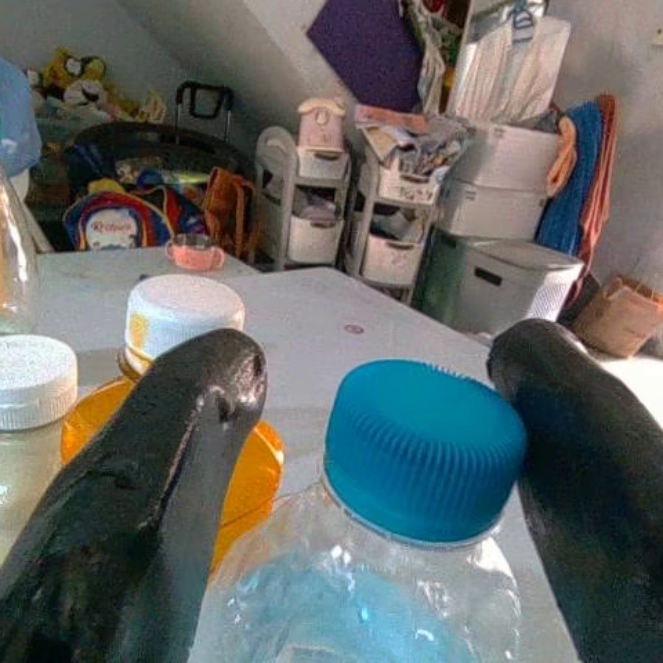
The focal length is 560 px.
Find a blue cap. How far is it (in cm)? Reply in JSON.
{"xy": [424, 445], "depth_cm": 7.7}
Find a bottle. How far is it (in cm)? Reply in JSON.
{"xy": [381, 567], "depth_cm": 8.6}
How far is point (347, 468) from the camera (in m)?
0.084
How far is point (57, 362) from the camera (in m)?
0.210
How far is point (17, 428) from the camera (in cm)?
20.0
